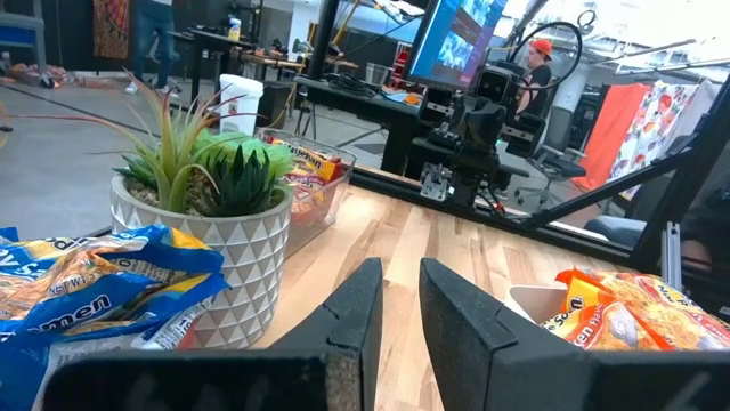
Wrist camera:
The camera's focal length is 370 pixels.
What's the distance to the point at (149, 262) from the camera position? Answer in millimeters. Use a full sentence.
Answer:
The distance between the lens and the point at (149, 262) is 196 millimeters.
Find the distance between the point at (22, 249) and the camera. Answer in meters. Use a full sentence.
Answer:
The camera sees the point at (22, 249) at a depth of 0.195 meters.
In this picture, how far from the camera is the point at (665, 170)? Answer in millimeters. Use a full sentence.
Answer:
The depth of the point at (665, 170) is 643 millimeters.
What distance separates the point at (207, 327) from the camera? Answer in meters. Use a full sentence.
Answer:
Relative to the camera, the point at (207, 327) sits at a depth of 0.270 meters.
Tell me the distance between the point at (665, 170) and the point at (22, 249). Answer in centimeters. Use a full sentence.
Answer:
Going straight from the point at (665, 170) to the point at (22, 249) covers 84.2 centimeters.
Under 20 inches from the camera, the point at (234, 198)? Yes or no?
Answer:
Yes.
